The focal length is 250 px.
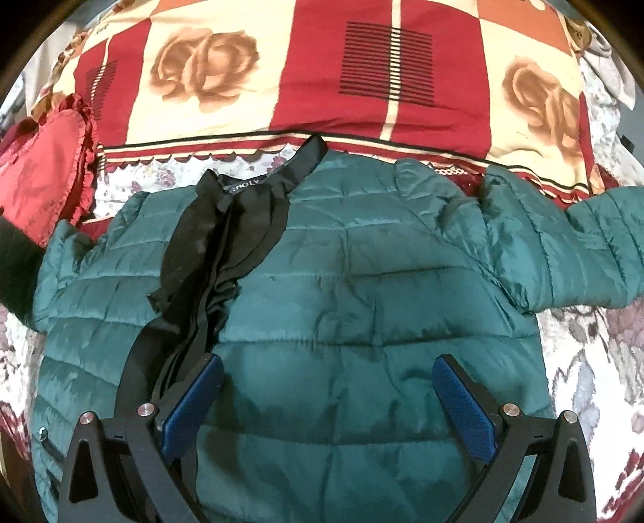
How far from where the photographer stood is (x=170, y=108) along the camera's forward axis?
0.811ft

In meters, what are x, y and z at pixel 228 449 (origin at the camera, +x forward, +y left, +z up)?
(0.091, 0.045, -0.077)

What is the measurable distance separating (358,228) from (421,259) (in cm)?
5.8

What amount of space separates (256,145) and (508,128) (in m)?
0.341

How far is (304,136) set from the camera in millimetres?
266

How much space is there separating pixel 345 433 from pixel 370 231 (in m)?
0.142

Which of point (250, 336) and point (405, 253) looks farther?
point (405, 253)

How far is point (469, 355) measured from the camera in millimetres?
110

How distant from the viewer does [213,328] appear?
0.432ft

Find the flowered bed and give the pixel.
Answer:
(595, 354)

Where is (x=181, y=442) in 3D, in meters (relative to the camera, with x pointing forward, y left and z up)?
(0.061, 0.048, -0.053)

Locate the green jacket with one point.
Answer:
[342,290]

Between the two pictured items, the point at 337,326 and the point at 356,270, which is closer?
the point at 337,326

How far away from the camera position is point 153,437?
50mm

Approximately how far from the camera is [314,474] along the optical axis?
8.4 cm

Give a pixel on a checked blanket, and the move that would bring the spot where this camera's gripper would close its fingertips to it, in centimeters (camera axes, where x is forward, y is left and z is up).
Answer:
[281, 81], offset (10.1, 5.5, 29.3)

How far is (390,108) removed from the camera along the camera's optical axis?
0.778 ft

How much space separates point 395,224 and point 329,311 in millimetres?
94

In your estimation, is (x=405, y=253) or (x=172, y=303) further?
(x=405, y=253)

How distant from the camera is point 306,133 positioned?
26.1 cm
